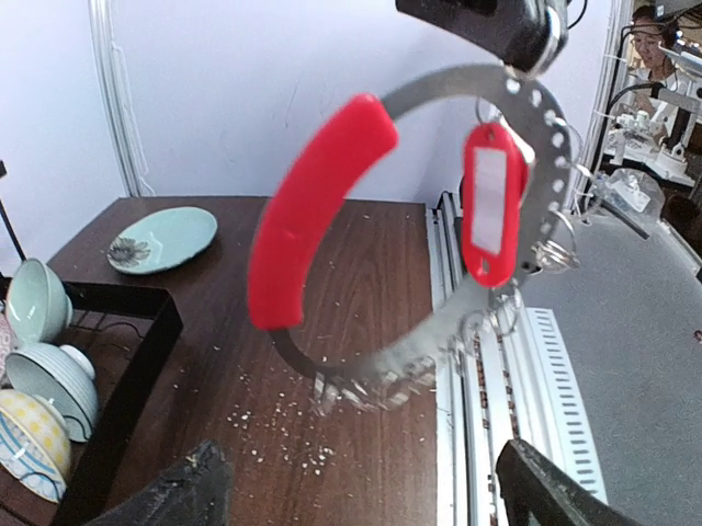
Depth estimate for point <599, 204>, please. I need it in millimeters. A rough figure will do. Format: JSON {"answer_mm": 682}
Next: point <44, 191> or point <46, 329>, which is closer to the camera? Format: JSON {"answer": "point <46, 329>"}
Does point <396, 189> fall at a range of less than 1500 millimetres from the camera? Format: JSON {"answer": true}
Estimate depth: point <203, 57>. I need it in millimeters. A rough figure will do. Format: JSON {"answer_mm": 595}
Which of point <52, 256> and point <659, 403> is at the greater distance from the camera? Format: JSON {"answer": "point <52, 256>"}
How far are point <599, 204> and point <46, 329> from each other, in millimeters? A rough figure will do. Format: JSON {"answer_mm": 973}
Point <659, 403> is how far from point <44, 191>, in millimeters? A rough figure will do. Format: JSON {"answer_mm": 1017}
